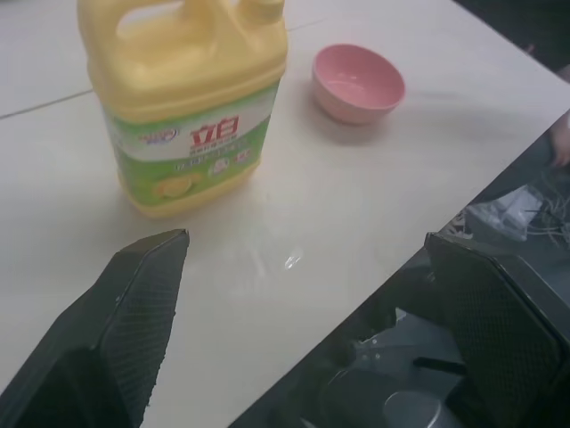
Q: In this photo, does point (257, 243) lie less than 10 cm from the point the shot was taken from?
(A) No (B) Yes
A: A
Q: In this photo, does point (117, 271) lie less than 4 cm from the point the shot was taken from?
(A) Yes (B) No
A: B
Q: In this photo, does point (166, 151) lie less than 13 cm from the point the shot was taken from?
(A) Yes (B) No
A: B
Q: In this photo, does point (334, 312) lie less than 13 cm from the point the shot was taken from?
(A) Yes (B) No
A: B
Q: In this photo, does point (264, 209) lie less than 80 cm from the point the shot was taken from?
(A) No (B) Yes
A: B
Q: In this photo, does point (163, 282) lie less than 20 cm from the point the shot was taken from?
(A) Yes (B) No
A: A
